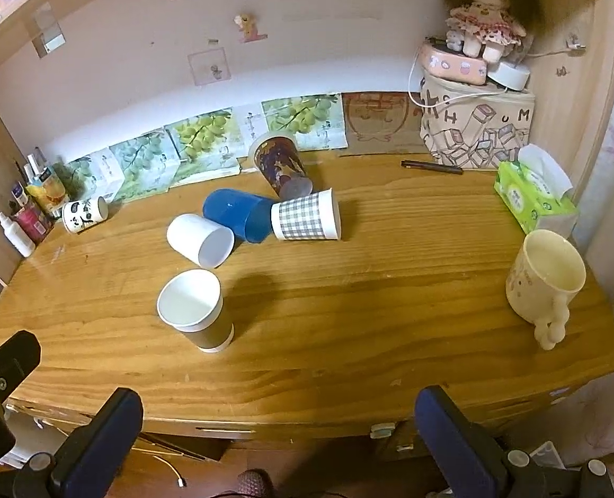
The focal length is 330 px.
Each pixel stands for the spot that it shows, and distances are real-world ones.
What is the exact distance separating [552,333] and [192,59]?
2.309 feet

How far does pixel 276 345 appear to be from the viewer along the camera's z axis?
363mm

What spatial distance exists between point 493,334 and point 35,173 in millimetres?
938

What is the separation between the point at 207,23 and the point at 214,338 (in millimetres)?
540

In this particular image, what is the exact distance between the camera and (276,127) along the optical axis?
2.130 feet

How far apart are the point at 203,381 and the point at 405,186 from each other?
433 mm

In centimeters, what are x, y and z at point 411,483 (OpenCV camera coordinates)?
(34.0, 69.8, 77.2)

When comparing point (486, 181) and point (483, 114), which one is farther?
point (486, 181)

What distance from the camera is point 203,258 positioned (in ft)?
1.400

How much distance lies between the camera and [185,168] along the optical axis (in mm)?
671

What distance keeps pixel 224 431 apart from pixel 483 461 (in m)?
0.345

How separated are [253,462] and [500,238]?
941mm

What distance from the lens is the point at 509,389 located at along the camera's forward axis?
287 millimetres

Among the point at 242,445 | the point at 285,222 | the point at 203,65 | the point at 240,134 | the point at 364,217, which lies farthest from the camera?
the point at 242,445

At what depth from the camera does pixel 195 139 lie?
65.6 centimetres

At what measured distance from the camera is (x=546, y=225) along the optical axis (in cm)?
38.7

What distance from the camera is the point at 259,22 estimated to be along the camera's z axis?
48.4cm

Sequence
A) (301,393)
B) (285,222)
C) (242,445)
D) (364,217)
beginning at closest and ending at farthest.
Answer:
1. (301,393)
2. (285,222)
3. (364,217)
4. (242,445)

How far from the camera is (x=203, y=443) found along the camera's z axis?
79.5 cm

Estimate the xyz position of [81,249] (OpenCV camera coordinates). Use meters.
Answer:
(-0.451, -0.014, 0.547)

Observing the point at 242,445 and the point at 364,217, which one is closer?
the point at 364,217

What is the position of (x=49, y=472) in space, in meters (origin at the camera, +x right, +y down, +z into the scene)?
(-0.062, 0.052, 0.046)

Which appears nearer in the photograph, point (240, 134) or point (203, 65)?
point (203, 65)
